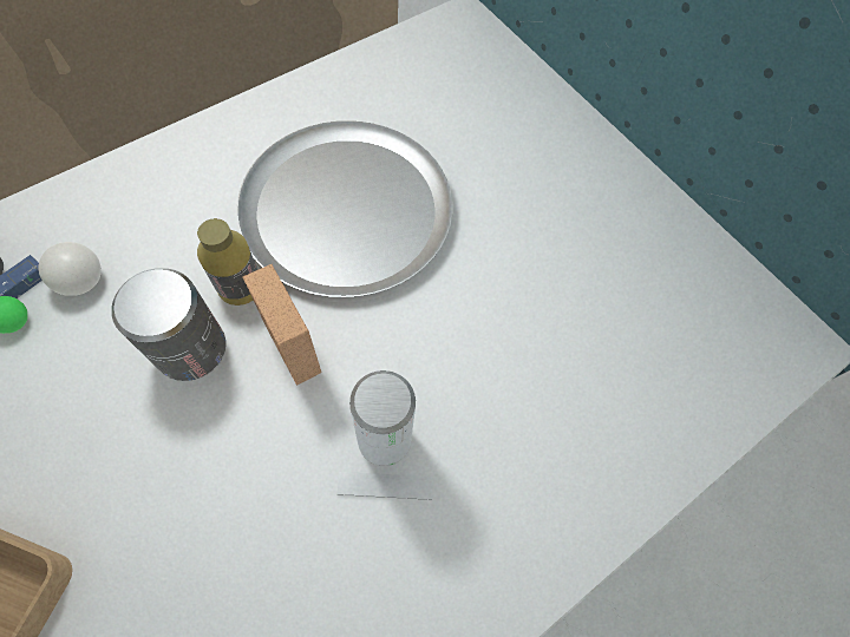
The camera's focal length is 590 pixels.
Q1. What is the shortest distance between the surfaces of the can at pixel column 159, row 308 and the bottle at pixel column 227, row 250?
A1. approximately 25 mm

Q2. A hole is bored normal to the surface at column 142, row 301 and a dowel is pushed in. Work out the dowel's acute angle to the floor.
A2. approximately 90°

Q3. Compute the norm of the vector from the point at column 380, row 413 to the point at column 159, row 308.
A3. approximately 223 mm

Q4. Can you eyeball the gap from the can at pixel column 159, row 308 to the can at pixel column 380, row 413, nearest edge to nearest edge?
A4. approximately 163 mm

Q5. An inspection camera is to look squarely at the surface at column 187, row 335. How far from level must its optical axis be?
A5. approximately 0°

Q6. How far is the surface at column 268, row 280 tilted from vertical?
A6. approximately 90°

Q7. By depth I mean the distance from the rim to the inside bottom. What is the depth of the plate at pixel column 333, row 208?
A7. approximately 14 mm

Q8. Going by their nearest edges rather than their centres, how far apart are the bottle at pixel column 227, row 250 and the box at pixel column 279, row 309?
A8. approximately 34 mm

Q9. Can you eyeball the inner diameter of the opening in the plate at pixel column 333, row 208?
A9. approximately 248 mm

